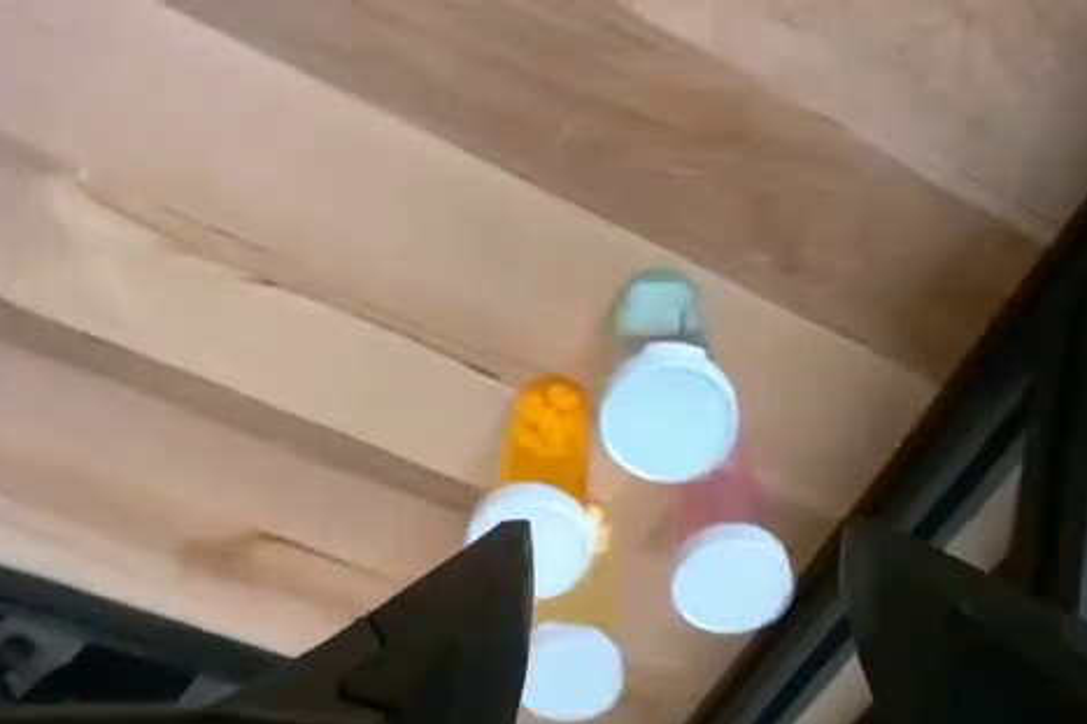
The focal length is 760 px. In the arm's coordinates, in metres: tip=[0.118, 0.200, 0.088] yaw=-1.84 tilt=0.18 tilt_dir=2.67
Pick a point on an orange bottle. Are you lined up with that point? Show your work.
Orange bottle: at (545, 429)
Going straight down, the gripper lands at: (691, 395)
Error right in the image ≈ -0.036 m
Error up in the image ≈ -0.037 m
Image right, in the arm's axes = (cos(yaw), sin(yaw)) = (cos(-1.84), sin(-1.84)) = (-0.266, -0.964)
Image up, in the arm's axes = (-sin(yaw), cos(yaw)) = (0.964, -0.266)
Move = error right × image right + error up × image up = -0.036 × (-0.266, -0.964) + (-0.037) × (0.964, -0.266) = (-0.026, 0.045) m
New position = tip + move = (0.118, 0.200) + (-0.026, 0.045) = (0.092, 0.245) m
Length of the move = √((-0.026)² + 0.045²) = 0.052 m
Lined up (within 0.02 m)? 0.052 ≥ 0.02, so no
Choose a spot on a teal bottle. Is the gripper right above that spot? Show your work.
Teal bottle: at (657, 315)
Going straight down, the gripper lands at: (691, 395)
Error right in the image ≈ -0.007 m
Error up in the image ≈ -0.006 m (measured parallel to the ground, though from here the point appears above the landing spot)
Image right, in the arm's axes = (cos(yaw), sin(yaw)) = (cos(-1.84), sin(-1.84)) = (-0.266, -0.964)
Image up, in the arm's axes = (-sin(yaw), cos(yaw)) = (0.964, -0.266)
Move = error right × image right + error up × image up = -0.007 × (-0.266, -0.964) + (-0.006) × (0.964, -0.266) = (-0.004, 0.008) m
New position = tip + move = (0.118, 0.200) + (-0.004, 0.008) = (0.114, 0.208) m
Length of the move = √((-0.004)² + 0.008²) = 0.009 m
Lined up (within 0.02 m)? 0.009 < 0.02, so yes
